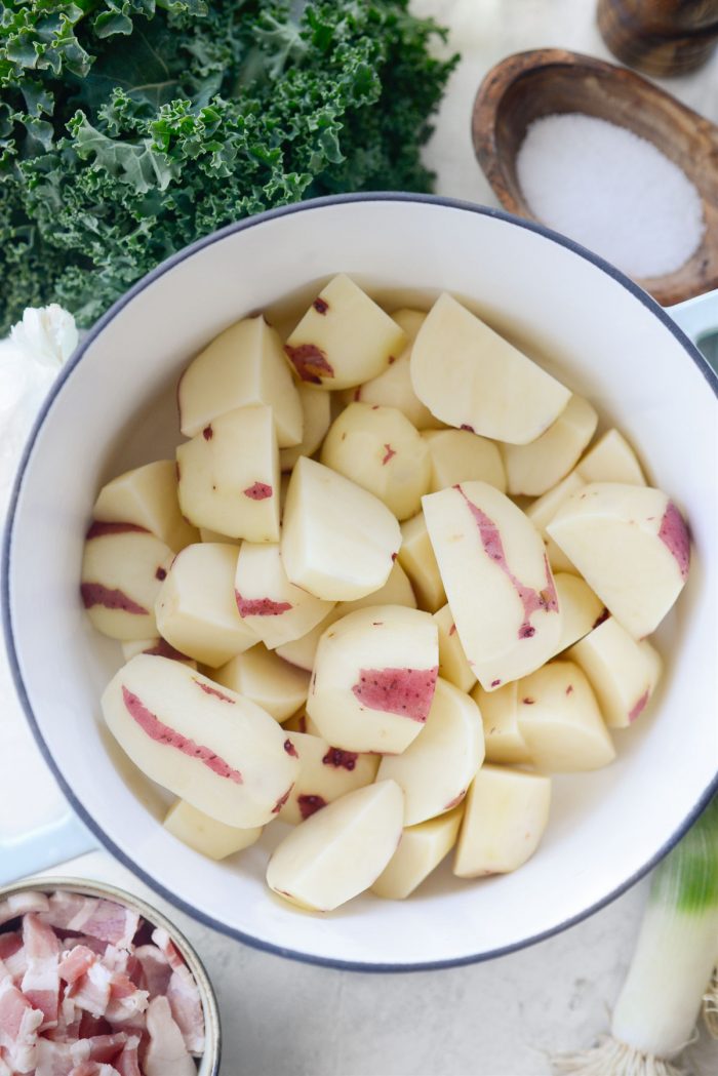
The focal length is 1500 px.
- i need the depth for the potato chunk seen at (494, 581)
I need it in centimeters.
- about 49.3 cm
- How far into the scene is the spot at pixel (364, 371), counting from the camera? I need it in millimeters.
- about 523 mm
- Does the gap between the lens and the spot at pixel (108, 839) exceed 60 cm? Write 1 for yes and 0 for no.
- 0
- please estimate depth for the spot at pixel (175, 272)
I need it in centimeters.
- about 47.5 cm
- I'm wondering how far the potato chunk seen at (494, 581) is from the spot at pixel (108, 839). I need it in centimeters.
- about 14.9 cm
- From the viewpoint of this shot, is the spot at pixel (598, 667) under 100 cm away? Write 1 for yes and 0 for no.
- 1
